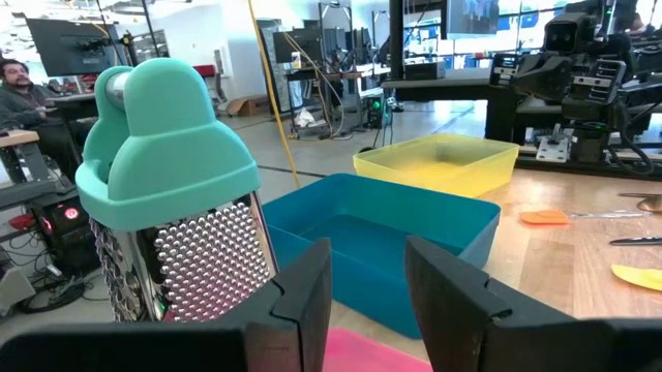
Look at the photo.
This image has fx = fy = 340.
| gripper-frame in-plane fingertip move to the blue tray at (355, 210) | 22 mm right, 156 mm down. |
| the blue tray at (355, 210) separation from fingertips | 421 mm. |
